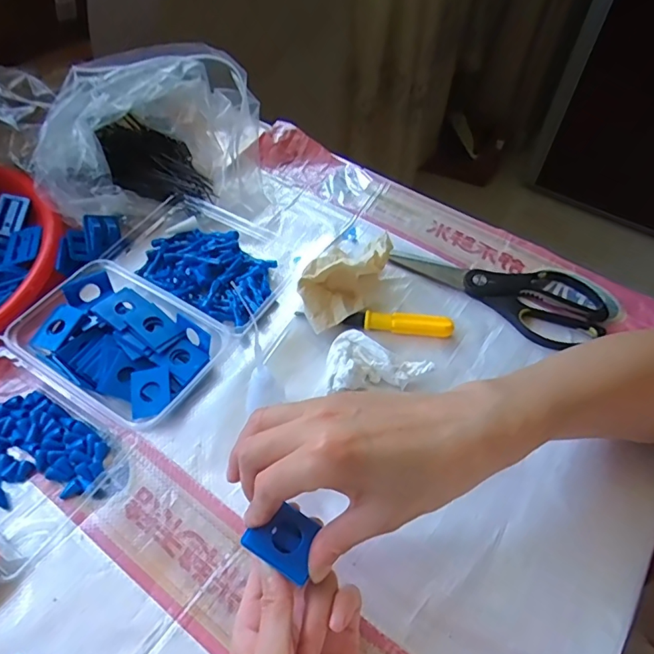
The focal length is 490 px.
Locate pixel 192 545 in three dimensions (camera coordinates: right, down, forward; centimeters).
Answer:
(-9.5, 15.5, 34.9)

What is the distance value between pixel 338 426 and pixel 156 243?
0.347 metres

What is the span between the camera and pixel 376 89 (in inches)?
54.59

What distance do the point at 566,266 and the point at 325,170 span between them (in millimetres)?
298

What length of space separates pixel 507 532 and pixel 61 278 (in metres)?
0.443

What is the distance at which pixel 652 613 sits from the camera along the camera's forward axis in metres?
1.125

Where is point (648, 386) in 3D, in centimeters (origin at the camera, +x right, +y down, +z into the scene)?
(22.8, 4.2, 34.8)

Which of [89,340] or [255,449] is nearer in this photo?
[255,449]

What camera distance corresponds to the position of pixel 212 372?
1.427 ft

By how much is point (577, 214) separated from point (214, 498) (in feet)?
6.354

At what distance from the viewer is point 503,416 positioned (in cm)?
26.3

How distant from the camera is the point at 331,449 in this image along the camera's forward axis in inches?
9.35

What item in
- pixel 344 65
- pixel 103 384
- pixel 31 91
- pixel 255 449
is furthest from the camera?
pixel 344 65

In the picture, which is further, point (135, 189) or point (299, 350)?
point (135, 189)

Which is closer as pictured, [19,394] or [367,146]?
[19,394]

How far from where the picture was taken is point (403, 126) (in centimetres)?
152.6

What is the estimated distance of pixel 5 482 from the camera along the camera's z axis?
374mm

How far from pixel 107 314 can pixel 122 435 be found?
0.353ft

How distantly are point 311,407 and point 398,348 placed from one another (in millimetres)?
200

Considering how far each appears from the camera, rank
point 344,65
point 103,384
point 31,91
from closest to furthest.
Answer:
point 103,384
point 31,91
point 344,65

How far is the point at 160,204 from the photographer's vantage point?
528mm

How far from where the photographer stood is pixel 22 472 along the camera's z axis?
1.246 feet

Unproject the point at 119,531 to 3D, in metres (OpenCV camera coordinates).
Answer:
(-0.150, 0.148, 0.355)
